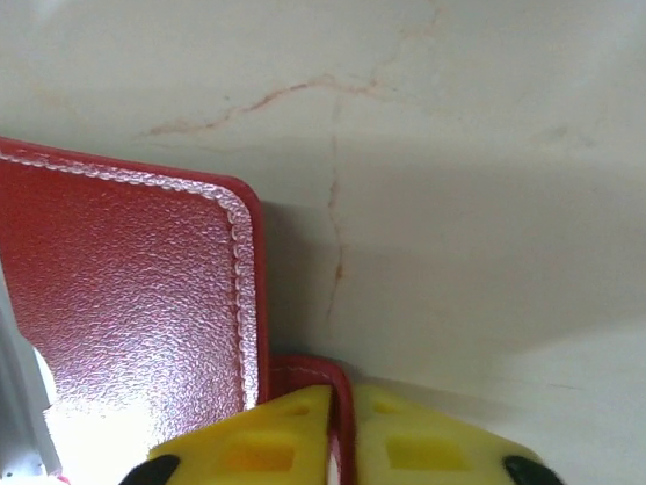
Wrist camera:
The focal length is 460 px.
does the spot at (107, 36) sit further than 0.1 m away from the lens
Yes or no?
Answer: No.
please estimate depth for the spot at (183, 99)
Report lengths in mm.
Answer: 81 mm.
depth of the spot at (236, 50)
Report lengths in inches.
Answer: 3.0 in.
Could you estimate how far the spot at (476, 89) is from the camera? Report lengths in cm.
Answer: 6.8 cm.
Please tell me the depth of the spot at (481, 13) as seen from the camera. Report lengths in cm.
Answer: 6.4 cm.
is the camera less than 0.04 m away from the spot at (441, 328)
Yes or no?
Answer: No.
